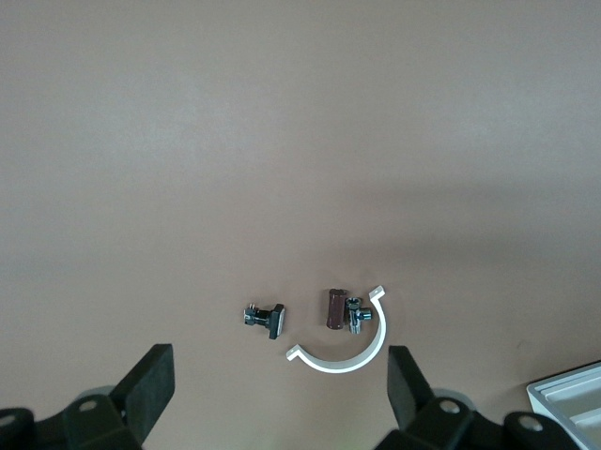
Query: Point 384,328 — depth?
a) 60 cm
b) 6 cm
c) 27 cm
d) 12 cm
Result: a
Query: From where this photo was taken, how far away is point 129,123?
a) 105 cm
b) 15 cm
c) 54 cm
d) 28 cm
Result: c
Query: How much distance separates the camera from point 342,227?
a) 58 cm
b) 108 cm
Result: a
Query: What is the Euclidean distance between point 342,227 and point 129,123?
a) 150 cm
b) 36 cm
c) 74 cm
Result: b
